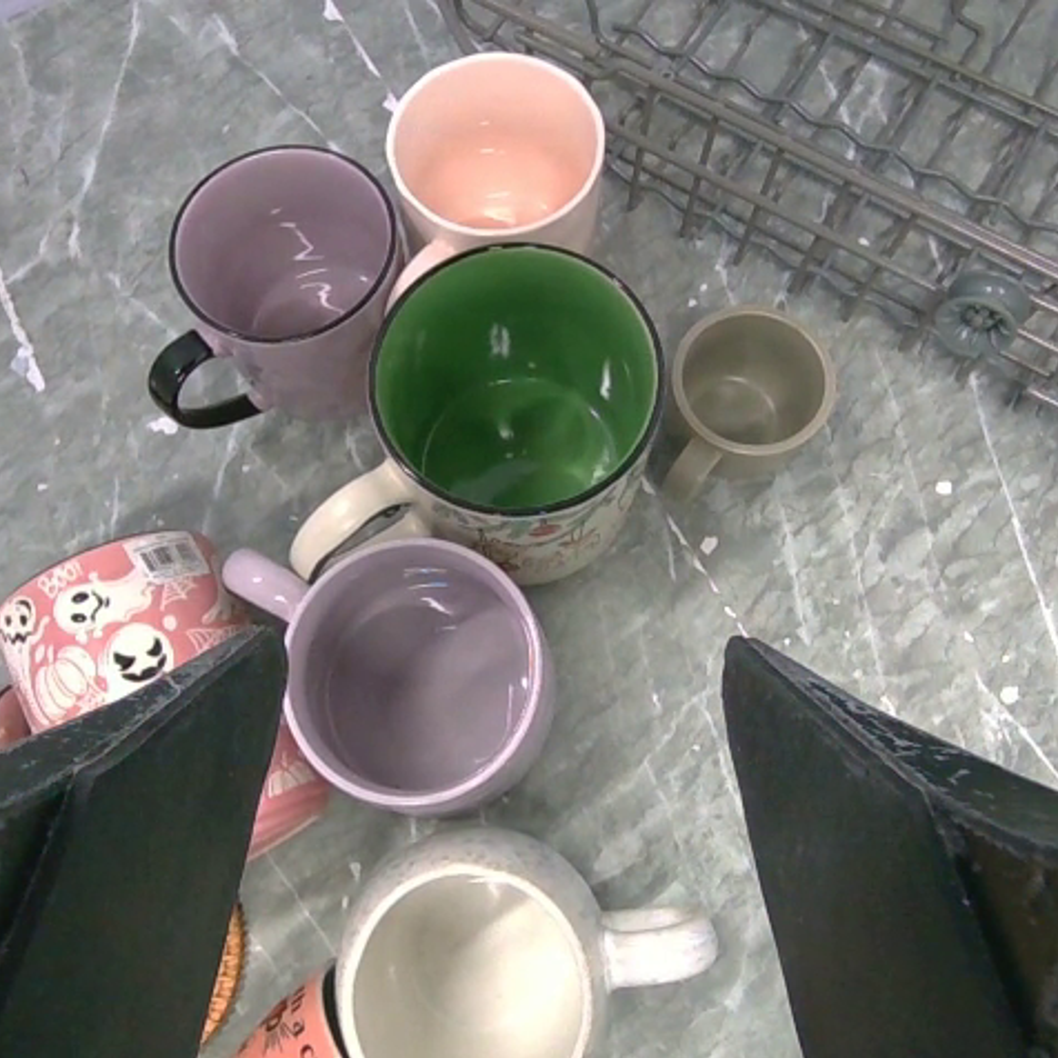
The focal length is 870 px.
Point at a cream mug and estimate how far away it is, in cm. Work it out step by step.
Location: (494, 134)
Endpoints: (395, 177), (601, 170)
Size in the image = sqrt((601 - 395)^2 + (177 - 170)^2) = 206 px
Real size: about 8.3 cm
Depth = focal length * real size / size in the image = 870 * 8.3 / 206 = 35.1 cm
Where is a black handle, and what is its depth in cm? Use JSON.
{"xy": [178, 361], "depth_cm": 33.4}
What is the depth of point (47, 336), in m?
0.425
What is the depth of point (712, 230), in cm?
43.3
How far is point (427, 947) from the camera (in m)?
0.348
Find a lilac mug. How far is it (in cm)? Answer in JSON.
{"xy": [418, 694], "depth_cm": 37.5}
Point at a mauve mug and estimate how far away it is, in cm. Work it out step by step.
Location: (285, 256)
Endpoints: (259, 411), (300, 147)
Size in the image = sqrt((300 - 259)^2 + (411 - 147)^2) = 267 px
Real size: about 11.1 cm
Depth = focal length * real size / size in the image = 870 * 11.1 / 267 = 36.2 cm
